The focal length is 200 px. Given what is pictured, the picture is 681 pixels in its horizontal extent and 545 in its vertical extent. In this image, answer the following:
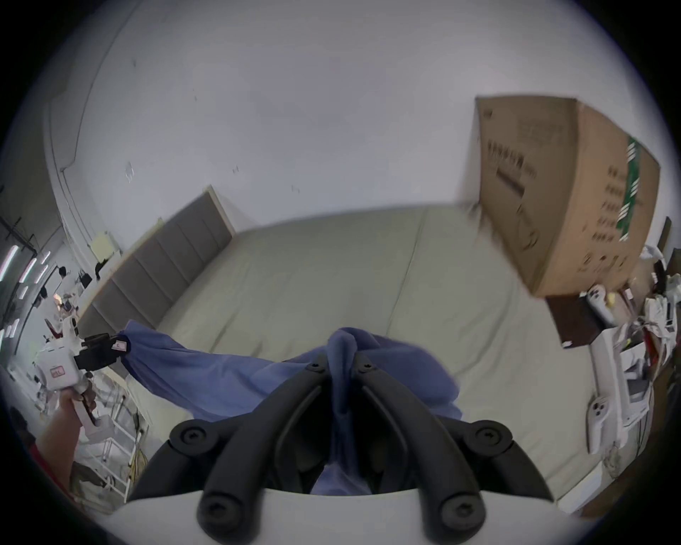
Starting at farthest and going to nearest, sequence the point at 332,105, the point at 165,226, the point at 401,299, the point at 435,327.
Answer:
the point at 165,226
the point at 332,105
the point at 401,299
the point at 435,327

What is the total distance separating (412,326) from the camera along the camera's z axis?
0.445m

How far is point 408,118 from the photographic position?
0.650 meters

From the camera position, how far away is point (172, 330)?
66.2 cm

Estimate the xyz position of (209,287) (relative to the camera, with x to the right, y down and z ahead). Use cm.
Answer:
(-62.2, 6.8, 82.7)

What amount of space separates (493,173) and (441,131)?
28.2 cm

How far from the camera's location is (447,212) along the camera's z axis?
78.9cm

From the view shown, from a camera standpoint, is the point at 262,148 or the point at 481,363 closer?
the point at 481,363

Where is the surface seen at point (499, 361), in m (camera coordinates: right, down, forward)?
(0.339, 0.187, 0.315)

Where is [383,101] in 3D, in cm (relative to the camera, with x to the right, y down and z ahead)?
(18.0, -70.7, 62.3)

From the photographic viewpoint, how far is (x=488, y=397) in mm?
273

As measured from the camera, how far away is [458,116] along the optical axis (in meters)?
0.577

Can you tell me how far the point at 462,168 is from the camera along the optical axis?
2.386 feet

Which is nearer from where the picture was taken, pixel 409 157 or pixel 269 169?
pixel 409 157

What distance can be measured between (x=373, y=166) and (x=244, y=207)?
0.825 meters

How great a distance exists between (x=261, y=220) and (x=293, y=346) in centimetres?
96.4

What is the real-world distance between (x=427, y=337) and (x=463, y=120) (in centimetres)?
86.3

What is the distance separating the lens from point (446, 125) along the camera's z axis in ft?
2.044

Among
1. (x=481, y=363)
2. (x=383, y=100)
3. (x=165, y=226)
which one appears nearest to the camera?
(x=481, y=363)

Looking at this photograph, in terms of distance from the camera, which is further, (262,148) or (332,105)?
(262,148)

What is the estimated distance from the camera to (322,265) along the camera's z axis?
2.341ft

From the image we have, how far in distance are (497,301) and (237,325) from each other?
2.515ft

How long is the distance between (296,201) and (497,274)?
997 millimetres
